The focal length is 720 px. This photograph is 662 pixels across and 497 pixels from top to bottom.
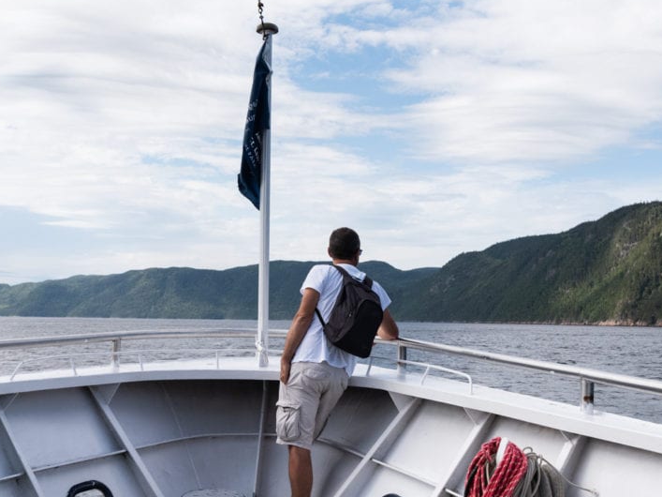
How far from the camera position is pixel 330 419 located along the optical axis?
560 cm

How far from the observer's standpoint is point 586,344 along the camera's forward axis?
77231 millimetres

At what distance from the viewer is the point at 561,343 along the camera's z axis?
7820 cm

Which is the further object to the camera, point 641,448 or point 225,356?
point 225,356

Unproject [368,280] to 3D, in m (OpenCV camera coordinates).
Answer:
(0.24, 0.22, 4.79)

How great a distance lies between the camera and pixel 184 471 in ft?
17.8

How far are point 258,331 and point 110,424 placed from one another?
4.60ft

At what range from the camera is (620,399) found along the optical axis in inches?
1227

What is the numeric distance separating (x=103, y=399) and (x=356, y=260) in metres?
2.15

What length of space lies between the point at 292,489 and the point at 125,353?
155 centimetres

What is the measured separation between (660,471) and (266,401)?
322 cm

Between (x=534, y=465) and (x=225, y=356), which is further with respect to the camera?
(x=225, y=356)

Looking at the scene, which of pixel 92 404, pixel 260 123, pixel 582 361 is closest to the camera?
pixel 92 404

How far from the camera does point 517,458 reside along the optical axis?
355 centimetres

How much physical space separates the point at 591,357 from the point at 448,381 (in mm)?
55534

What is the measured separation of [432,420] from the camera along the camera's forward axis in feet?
16.1

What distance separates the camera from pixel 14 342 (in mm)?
4806

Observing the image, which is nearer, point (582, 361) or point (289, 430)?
point (289, 430)

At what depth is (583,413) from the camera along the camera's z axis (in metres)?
3.83

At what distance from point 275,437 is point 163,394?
38.3 inches

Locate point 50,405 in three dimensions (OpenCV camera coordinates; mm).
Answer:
(-1979, 1106, 4915)

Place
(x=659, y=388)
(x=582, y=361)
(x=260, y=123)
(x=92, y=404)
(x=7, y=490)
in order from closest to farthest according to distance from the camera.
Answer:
(x=659, y=388)
(x=7, y=490)
(x=92, y=404)
(x=260, y=123)
(x=582, y=361)

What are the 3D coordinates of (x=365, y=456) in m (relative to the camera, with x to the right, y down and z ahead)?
(0.24, 1.46, 5.07)
